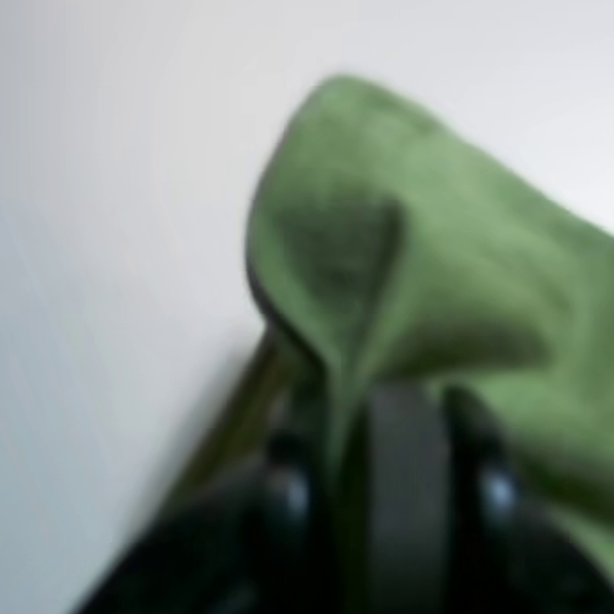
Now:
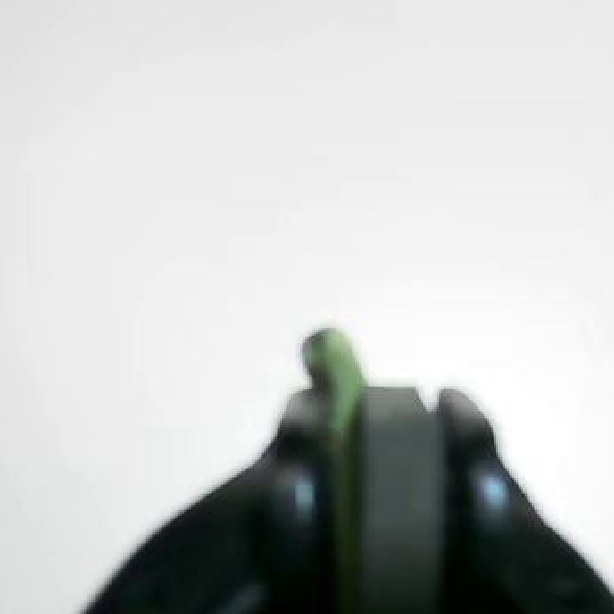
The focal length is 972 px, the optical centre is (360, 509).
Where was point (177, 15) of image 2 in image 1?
out of view
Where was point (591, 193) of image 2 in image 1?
out of view
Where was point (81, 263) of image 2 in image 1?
out of view
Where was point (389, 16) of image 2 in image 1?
out of view
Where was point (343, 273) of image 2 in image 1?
out of view
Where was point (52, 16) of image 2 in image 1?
out of view
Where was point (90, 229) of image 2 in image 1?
out of view
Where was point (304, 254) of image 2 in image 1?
out of view
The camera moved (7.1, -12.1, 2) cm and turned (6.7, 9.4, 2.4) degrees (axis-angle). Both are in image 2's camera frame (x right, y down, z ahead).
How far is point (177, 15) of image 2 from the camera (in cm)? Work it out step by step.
Same point in image 1: out of view, so can't triangulate
Depth by eye ≈ 28.7 cm
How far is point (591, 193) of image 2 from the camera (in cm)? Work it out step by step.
Same point in image 1: out of view, so can't triangulate
Depth by eye ≈ 27.4 cm
